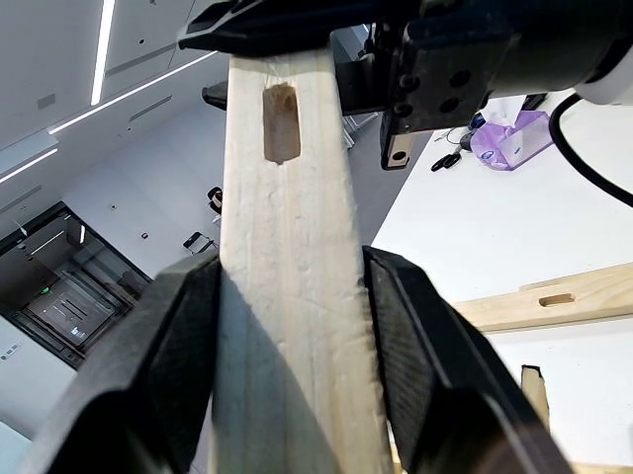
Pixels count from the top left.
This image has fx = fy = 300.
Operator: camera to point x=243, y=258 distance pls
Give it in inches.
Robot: Roughly 3.3 in
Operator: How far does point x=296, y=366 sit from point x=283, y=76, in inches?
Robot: Roughly 3.8 in
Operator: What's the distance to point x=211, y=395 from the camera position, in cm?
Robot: Roughly 7.3 cm
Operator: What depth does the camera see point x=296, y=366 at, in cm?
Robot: Roughly 7.1 cm
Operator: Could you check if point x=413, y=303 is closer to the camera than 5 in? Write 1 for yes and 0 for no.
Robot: 1
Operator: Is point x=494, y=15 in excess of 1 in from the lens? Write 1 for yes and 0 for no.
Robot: 1
